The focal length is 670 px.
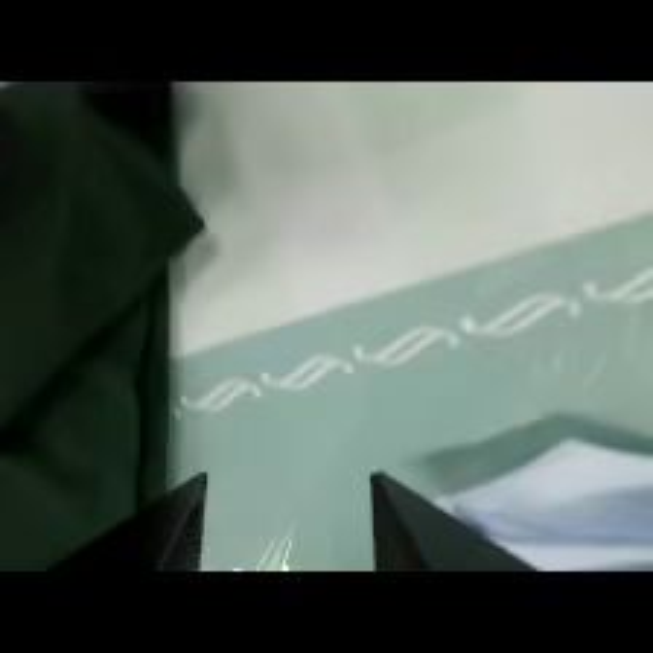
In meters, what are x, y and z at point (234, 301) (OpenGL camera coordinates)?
(-0.017, 0.022, -0.235)

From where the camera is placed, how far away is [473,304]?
20.9 cm

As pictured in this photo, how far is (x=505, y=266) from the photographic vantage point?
20.1 cm

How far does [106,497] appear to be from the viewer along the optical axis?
290 millimetres

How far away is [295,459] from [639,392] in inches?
4.67

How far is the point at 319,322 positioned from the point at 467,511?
0.283 feet

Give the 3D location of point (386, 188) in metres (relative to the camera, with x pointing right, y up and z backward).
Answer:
(0.031, 0.053, -0.202)

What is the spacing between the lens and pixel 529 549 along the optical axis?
0.237m

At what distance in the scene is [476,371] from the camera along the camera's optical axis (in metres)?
0.217

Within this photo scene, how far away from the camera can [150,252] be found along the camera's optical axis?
0.231 meters

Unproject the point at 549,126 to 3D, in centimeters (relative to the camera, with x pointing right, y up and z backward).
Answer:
(7.2, 6.4, -18.2)

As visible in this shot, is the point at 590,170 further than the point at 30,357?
No

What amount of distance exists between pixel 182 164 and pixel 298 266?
0.051 metres

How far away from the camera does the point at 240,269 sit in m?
0.229

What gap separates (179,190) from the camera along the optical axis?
0.731ft

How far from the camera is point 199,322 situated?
243 mm

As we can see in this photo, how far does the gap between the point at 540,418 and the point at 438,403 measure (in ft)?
0.107

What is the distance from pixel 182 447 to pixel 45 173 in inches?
4.53

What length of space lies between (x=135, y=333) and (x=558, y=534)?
0.547 feet
